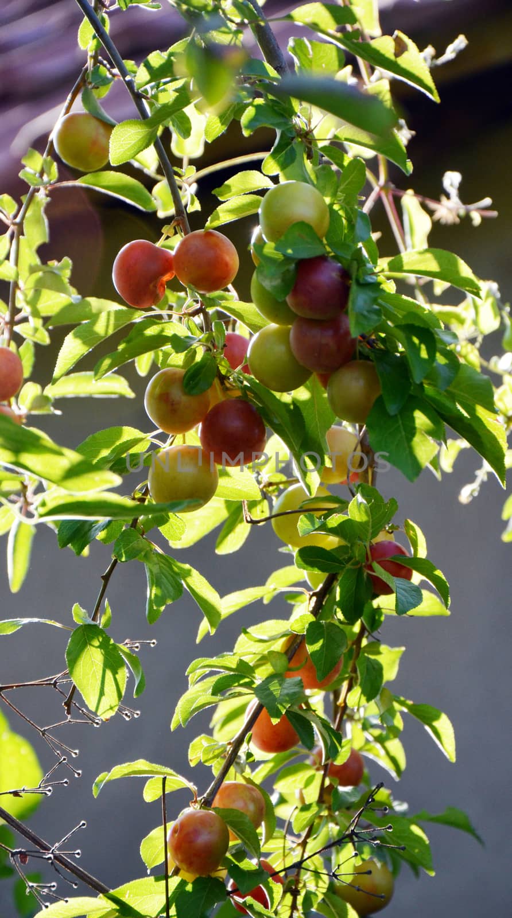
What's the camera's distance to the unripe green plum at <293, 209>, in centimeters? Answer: 46.8 centimeters.
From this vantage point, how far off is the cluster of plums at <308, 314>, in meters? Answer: 0.469 meters.
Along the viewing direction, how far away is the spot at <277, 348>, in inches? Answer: 19.7 inches.
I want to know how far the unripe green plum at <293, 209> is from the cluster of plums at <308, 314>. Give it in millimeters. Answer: 45 millimeters.
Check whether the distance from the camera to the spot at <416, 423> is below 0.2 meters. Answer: No.
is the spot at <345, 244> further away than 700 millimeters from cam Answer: No.
